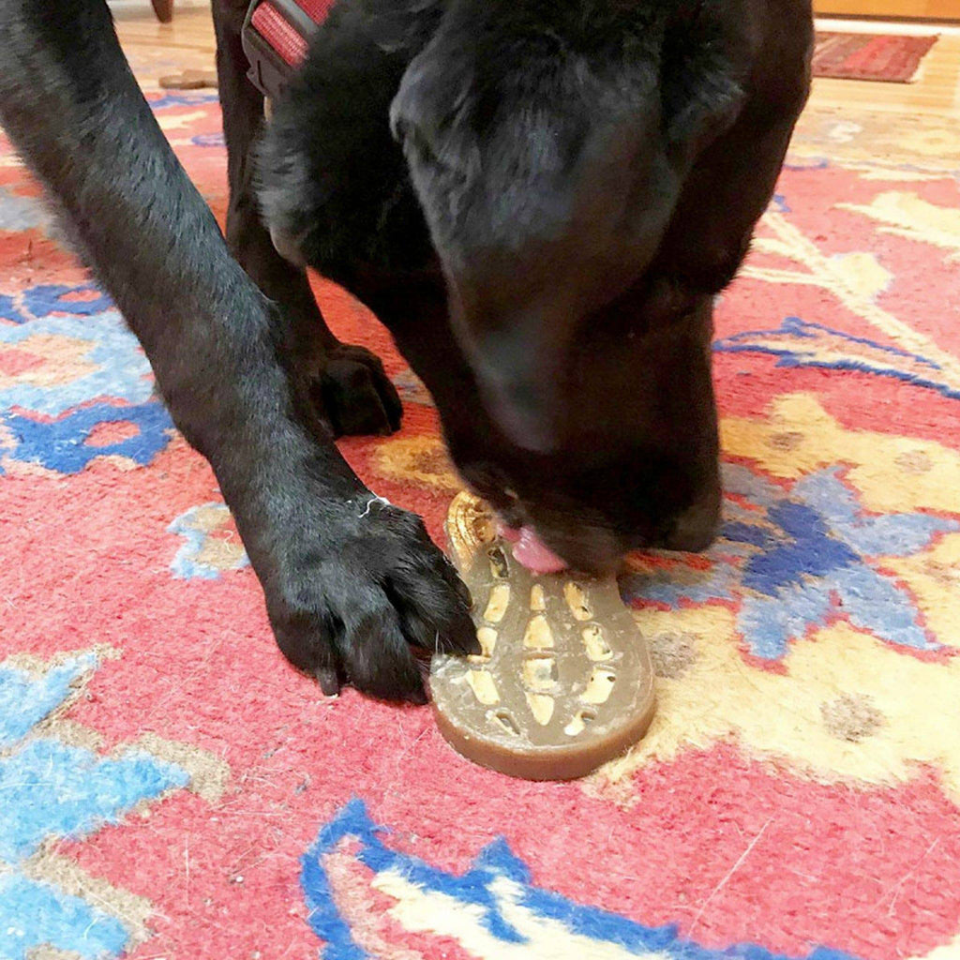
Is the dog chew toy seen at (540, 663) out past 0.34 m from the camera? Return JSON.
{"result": true}

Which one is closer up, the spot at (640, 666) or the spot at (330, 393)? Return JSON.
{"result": "spot at (640, 666)"}

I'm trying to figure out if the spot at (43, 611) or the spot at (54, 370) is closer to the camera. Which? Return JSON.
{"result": "spot at (43, 611)"}

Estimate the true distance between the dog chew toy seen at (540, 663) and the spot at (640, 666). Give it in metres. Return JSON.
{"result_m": 0.035}

